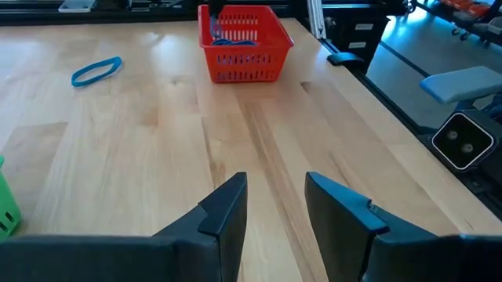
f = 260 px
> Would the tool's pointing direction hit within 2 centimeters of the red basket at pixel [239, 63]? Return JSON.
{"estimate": false}
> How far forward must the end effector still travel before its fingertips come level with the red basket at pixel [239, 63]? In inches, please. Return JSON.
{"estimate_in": 9.2}
